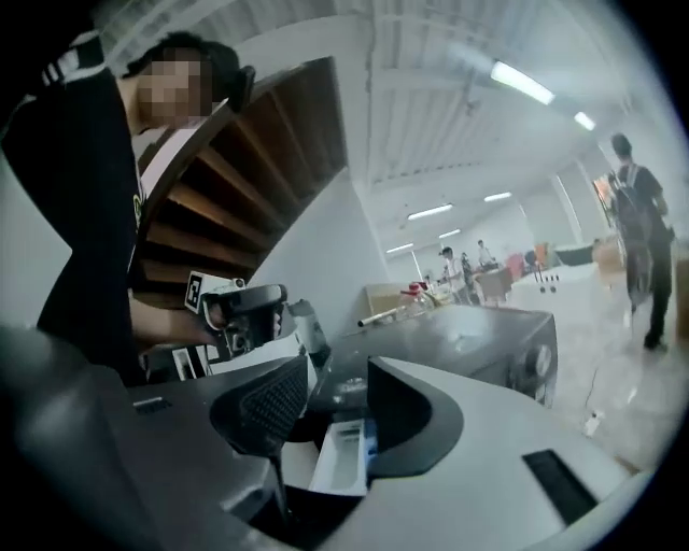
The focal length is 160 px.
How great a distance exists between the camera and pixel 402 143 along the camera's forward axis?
1.664 metres

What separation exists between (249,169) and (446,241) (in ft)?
18.752

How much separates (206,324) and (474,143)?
3422 mm

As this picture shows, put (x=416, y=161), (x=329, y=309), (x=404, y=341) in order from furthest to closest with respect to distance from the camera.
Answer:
(x=416, y=161) → (x=329, y=309) → (x=404, y=341)

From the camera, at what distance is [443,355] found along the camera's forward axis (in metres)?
0.319

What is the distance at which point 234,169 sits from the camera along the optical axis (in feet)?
2.911

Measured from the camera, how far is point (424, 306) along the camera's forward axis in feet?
3.218

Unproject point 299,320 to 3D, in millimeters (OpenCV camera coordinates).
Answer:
(-317, 337, 1131)

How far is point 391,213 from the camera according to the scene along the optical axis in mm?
3352

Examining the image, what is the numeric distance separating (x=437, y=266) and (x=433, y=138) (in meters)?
4.501

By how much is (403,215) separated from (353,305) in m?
2.769

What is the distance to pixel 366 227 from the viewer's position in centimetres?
177.6

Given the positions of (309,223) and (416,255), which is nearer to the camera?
(309,223)

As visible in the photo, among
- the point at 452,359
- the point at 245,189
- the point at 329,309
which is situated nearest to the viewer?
the point at 452,359

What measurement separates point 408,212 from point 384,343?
3552 mm

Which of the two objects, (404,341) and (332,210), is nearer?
(404,341)

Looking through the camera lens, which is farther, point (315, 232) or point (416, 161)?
point (416, 161)

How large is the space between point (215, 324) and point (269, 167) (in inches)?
50.11

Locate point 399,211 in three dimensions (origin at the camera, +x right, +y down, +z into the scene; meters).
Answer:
(1.244, -1.378, 3.359)

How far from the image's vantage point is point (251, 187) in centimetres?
110.5

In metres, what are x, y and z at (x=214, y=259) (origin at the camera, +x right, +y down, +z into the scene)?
(-1.076, -0.115, 1.149)

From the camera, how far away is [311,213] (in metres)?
1.743

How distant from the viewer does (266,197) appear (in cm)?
133.8
